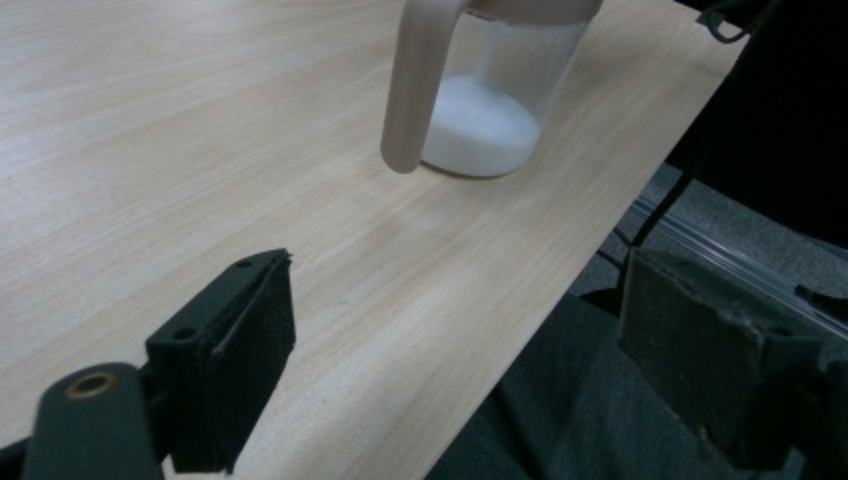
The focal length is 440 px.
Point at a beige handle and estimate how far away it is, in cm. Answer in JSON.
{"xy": [423, 77], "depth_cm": 14.4}
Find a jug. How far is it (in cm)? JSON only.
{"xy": [481, 65], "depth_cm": 16.7}
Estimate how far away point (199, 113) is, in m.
0.21
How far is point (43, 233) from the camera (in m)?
0.15
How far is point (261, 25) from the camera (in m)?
0.28
